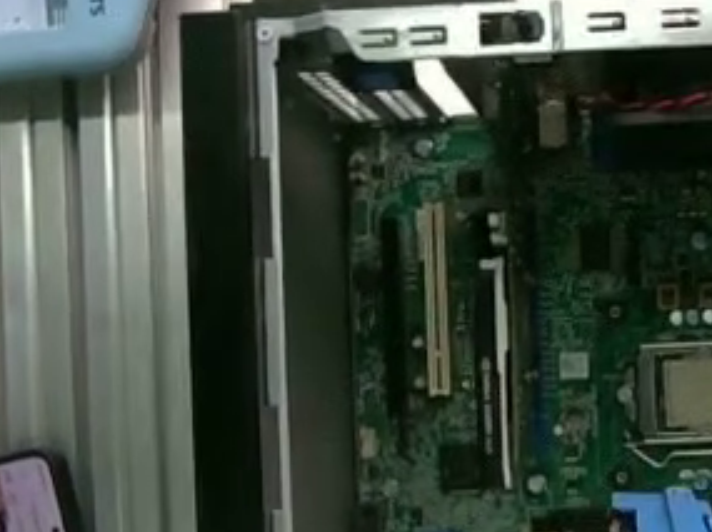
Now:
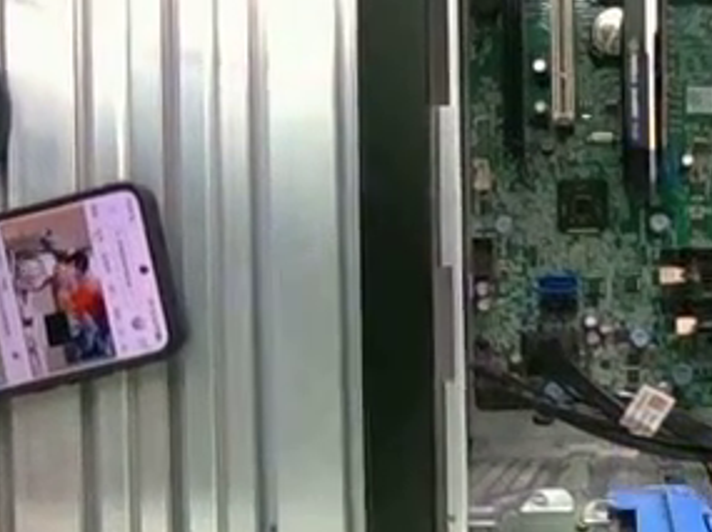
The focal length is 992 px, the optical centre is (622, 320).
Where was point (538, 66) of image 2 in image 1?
[416, 340]
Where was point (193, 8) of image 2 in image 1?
[98, 278]
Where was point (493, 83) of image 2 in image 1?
[378, 354]
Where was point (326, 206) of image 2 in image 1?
hidden
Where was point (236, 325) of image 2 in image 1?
out of view
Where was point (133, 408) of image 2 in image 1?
out of view
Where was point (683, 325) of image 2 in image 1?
out of view
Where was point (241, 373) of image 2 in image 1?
out of view
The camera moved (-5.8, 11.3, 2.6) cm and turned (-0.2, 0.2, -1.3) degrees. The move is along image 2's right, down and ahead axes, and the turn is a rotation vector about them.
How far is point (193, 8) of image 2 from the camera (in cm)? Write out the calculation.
Same point in image 1: (98, 278)
Lens distortion: small
Without the rotation = (98, 278) rotated by (0.2, -0.2, 1.3) degrees = (95, 263)
Shift in y = 263 - 8 = 255 px
Pixels from centre = 263 - 320 = -57 px
Depth = (focal length · move down - pixels from centre · move ahead) / shift = (992 · 11.3 - (-57) · 2.6) / 255 = (11209.6 - (-148.2)) / 255 = 11357.8 / 255 = 44.5 cm
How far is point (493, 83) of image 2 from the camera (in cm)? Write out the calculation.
Same point in image 1: (378, 354)
Lens distortion: small
Without the rotation = (378, 354) rotated by (0.2, -0.2, 1.3) degrees = (374, 345)
Shift in y = 345 - 83 = 262 px
Pixels from centre = 345 - 320 = 25 px
Depth = (focal length · move down - pixels from centre · move ahead) / shift = (992 · 11.3 - 25 · 2.6) / 262 = (11209.6 - 65) / 262 = 11144.6 / 262 = 42.5 cm
